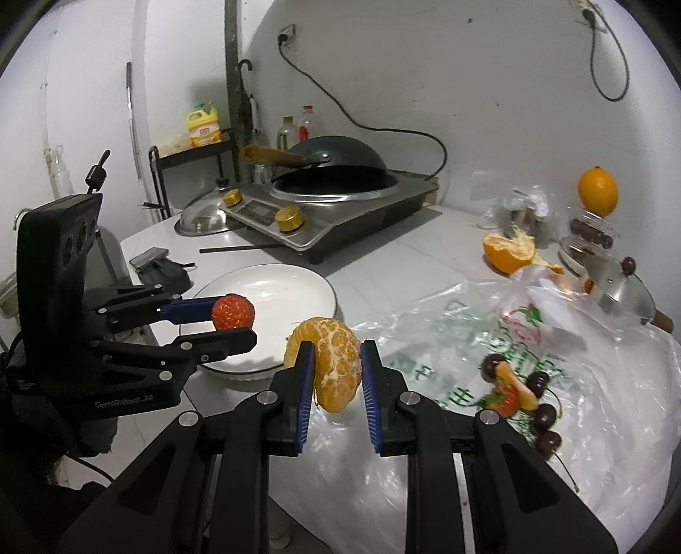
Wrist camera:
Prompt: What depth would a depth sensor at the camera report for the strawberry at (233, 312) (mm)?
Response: The depth is 169 mm.

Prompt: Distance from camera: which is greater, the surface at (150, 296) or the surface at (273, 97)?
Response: Looks like the surface at (273, 97).

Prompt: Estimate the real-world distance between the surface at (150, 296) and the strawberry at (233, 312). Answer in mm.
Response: Around 72 mm.

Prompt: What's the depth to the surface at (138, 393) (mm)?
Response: About 87 mm.

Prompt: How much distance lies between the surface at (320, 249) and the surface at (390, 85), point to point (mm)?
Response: 554 mm

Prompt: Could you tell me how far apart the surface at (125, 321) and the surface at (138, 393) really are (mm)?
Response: Roughly 87 mm.

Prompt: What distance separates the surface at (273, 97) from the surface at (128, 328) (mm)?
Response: approx 1055 mm

